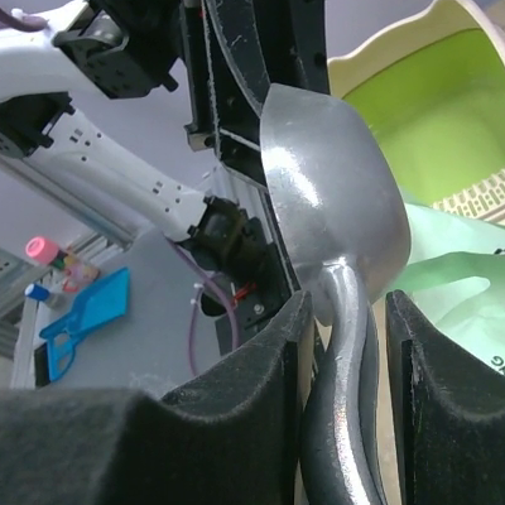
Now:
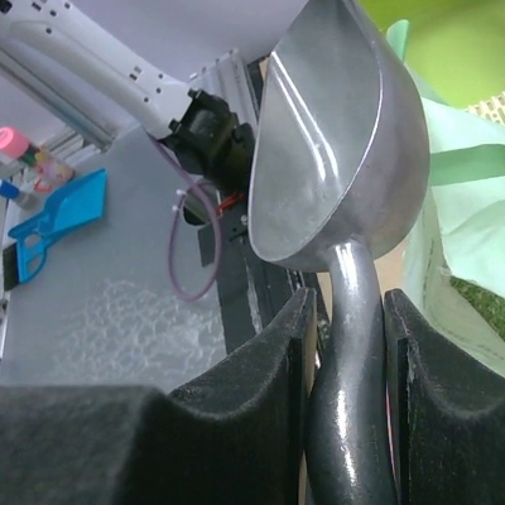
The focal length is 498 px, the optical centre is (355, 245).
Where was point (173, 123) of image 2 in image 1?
[191, 228]
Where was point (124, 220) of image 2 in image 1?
[146, 315]
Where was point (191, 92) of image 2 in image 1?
[205, 199]
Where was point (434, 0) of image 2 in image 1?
[418, 95]
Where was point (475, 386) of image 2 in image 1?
on the gripper
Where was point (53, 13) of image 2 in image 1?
[88, 143]
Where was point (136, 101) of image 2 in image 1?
[158, 212]
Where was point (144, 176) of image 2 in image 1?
[164, 271]
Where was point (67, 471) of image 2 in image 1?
on the gripper
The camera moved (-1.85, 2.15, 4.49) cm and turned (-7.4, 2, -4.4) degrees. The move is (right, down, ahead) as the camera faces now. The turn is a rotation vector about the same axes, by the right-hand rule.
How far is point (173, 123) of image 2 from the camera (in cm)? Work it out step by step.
Same point in image 1: (191, 228)
Lens distortion: small
Corrected for the turn = (191, 228) rotated by (7.4, -2, 4.4) degrees = (173, 149)
Disparity in y = 149 − 123 = 26 px
Pixels from centre = 149 − 245 = -96 px
Depth = (focal length × move down − pixels from centre × move ahead) ÷ disparity = (498 × 2.15 − (-96) × 4.49) ÷ 26 = (1070.7 − (-431.04)) ÷ 26 = 1501.74 ÷ 26 = 57.8 cm
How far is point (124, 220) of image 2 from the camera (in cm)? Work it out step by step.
Same point in image 1: (146, 315)
Lens distortion: small
Corrected for the turn = (146, 315) rotated by (7.4, -2, 4.4) degrees = (125, 234)
Disparity in y = 234 − 220 = 14 px
Pixels from centre = 234 − 245 = -11 px
Depth = (focal length × move down − pixels from centre × move ahead) ÷ disparity = (498 × 2.15 − (-11) × 4.49) ÷ 14 = (1070.7 − (-49.39)) ÷ 14 = 1120.09 ÷ 14 = 80.0 cm
